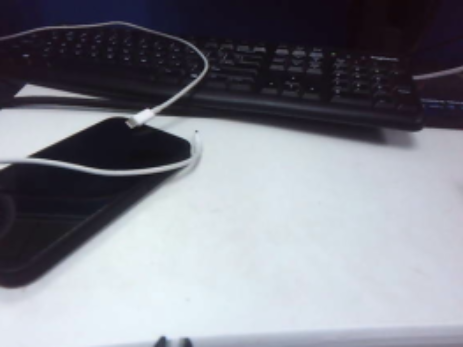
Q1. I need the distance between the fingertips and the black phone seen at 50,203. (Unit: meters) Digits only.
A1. 0.156

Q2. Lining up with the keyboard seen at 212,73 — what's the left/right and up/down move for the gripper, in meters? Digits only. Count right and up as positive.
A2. (+0.008, +0.007)

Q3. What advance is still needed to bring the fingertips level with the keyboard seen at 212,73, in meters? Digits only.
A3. 0.320

